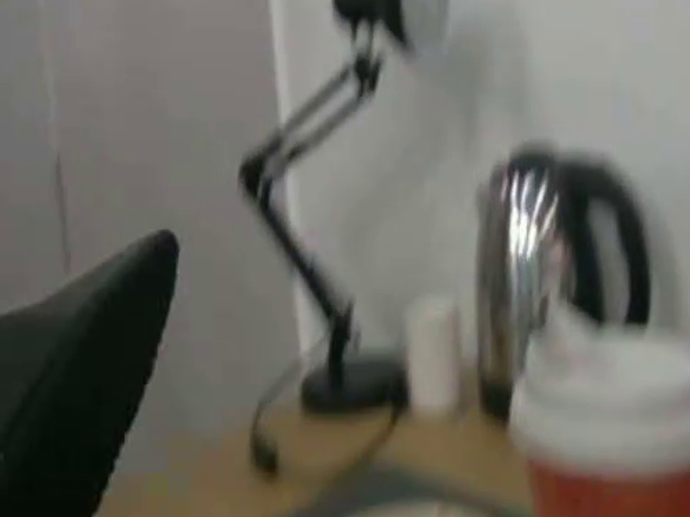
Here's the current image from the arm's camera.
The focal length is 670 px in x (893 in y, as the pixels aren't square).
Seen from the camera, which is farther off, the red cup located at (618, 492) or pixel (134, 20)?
pixel (134, 20)
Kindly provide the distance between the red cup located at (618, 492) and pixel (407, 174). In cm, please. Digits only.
82.7
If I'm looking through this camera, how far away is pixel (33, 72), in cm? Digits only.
109.7
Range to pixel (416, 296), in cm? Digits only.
109.5
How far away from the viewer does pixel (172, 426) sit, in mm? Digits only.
1271
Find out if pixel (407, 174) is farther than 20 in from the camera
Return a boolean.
true
